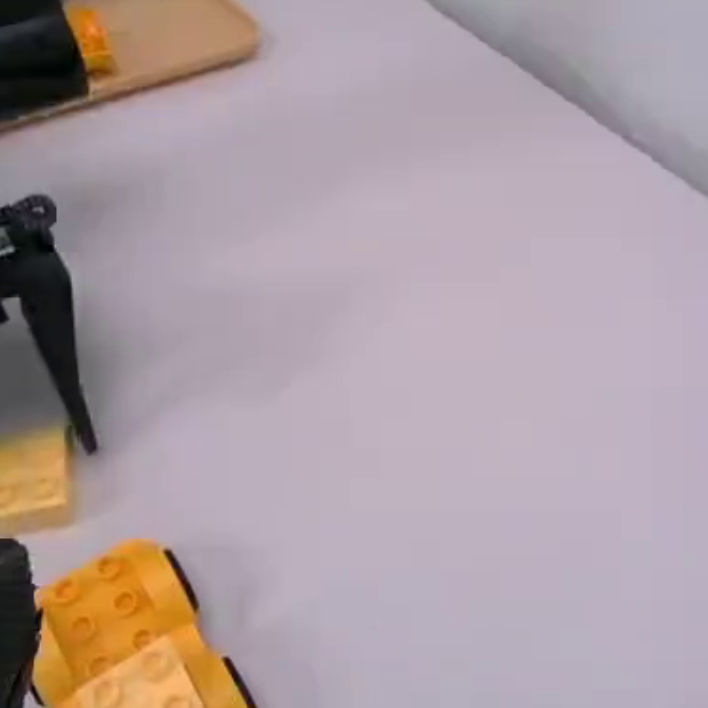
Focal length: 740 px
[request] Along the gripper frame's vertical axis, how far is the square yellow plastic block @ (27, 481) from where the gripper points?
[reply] down: 12.3 cm
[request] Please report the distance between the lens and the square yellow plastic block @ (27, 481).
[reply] 30.0 cm
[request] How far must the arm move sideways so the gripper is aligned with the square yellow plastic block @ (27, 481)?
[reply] left: 14.7 cm
